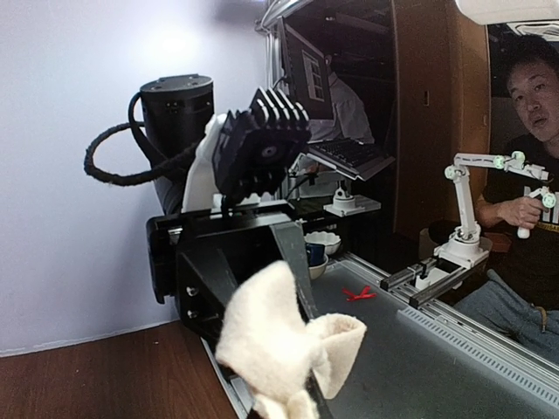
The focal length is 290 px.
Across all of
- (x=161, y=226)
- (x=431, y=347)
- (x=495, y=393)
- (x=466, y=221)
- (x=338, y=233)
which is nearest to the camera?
(x=161, y=226)

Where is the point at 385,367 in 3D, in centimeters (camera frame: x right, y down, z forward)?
(19.8, 29.8, 51.7)

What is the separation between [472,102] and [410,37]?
0.869m

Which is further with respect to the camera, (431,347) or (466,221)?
(466,221)

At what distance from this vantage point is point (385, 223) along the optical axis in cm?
321.5

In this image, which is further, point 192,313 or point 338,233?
point 338,233

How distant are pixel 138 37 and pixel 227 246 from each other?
64.2 cm

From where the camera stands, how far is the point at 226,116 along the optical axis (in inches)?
4.80

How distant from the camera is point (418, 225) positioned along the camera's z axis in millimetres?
2764

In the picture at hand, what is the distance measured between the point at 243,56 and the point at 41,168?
0.555 metres

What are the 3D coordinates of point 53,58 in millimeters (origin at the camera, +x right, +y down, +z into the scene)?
(-521, -358, 445)

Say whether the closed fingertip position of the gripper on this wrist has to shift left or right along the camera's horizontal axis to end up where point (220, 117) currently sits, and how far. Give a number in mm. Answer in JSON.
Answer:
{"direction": "left", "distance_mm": 32}

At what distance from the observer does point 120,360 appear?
53.9cm

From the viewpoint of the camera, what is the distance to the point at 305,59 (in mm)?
649

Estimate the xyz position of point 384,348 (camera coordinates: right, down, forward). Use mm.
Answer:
(211, 279, 570)

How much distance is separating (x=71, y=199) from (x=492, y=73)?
12.283 ft

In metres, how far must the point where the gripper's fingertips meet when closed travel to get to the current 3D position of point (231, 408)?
0.463

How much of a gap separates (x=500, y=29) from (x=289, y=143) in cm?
445.0

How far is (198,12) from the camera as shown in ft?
1.870

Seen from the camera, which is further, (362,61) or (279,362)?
(362,61)

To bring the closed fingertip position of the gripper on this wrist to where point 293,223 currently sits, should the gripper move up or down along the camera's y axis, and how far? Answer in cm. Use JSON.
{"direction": "up", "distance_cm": 5.0}

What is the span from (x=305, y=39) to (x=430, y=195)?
2.331 m

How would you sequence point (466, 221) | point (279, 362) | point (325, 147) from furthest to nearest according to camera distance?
1. point (466, 221)
2. point (325, 147)
3. point (279, 362)

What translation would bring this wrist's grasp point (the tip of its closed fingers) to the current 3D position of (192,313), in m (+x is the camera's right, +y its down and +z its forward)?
(-0.058, 0.004, 0.071)

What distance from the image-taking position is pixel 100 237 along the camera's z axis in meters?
0.604

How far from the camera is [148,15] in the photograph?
20.44 inches

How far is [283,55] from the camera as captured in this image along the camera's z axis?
558 mm
